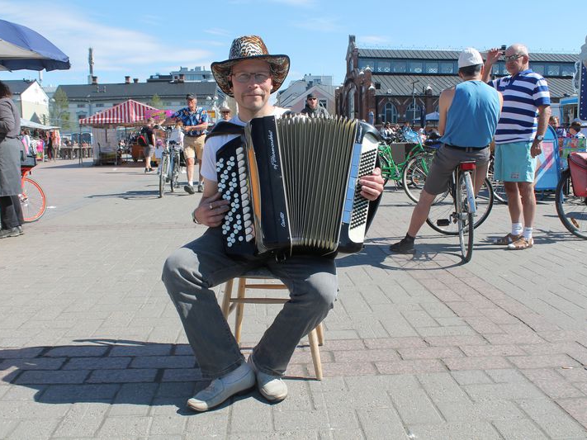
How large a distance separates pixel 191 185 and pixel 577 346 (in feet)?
28.9

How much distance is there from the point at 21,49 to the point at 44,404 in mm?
5531

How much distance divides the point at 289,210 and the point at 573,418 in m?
1.54

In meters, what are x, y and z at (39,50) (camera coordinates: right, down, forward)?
(-3.28, -2.19, 6.98)

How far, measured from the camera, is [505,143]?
5.77 metres

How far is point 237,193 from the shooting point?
2514mm

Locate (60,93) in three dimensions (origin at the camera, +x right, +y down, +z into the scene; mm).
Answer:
(-33277, -18056, 77275)

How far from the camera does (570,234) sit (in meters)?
6.40

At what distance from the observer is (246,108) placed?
2.87 meters

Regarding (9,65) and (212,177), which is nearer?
(212,177)

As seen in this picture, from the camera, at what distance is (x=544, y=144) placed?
8.73m

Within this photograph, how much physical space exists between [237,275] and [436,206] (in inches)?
188

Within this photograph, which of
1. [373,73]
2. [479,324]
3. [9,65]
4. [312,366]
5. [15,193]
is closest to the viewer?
[312,366]

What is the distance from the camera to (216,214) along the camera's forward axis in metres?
2.57

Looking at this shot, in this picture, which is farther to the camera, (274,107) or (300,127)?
(274,107)

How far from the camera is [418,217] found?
553 cm

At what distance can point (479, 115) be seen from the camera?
511cm

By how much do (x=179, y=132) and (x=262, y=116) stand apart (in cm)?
936

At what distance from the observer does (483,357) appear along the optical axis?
2.98 metres

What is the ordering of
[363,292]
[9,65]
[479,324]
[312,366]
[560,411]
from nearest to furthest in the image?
1. [560,411]
2. [312,366]
3. [479,324]
4. [363,292]
5. [9,65]

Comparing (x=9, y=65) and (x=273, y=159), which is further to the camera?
(x=9, y=65)

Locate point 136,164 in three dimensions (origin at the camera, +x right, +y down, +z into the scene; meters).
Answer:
(-7.42, -2.62, 25.58)

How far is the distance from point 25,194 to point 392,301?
604 centimetres
